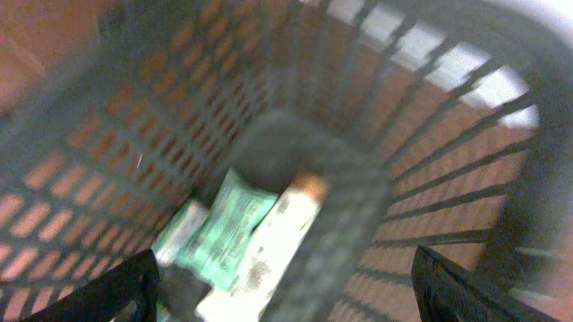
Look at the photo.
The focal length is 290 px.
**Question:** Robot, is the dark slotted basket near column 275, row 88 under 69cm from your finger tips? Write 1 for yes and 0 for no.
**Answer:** 1

